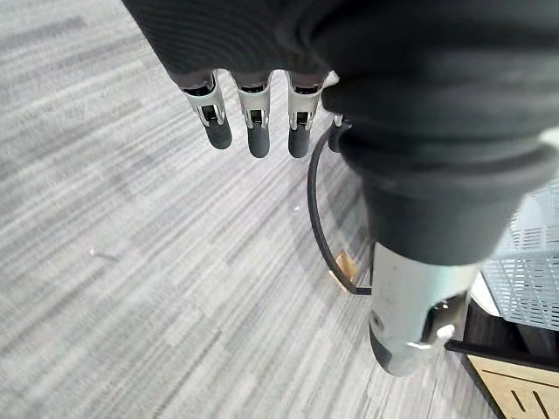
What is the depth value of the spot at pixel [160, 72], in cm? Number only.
58.2
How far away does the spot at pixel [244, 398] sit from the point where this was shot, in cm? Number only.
57.5
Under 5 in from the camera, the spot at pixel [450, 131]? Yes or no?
yes
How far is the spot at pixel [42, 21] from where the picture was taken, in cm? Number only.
46.2
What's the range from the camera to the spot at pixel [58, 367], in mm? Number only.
408
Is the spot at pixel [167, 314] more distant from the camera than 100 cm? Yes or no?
no
